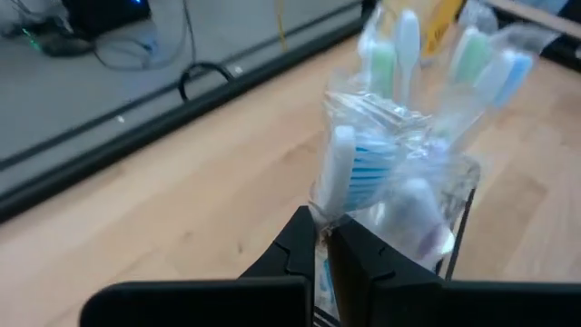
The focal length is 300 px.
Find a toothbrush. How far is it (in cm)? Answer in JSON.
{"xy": [358, 155], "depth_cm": 8.6}
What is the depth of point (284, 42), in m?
2.030
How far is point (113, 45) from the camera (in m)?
1.905
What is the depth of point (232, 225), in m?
0.284
